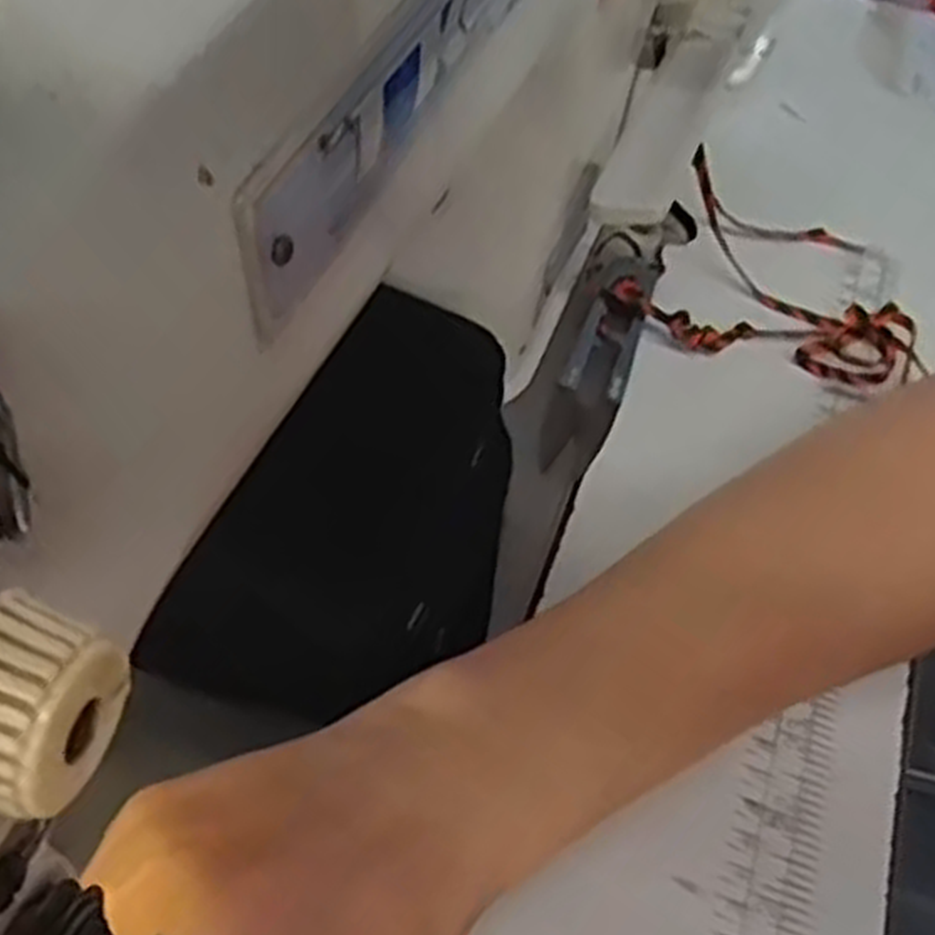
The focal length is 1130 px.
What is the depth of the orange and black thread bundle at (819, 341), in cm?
42.3
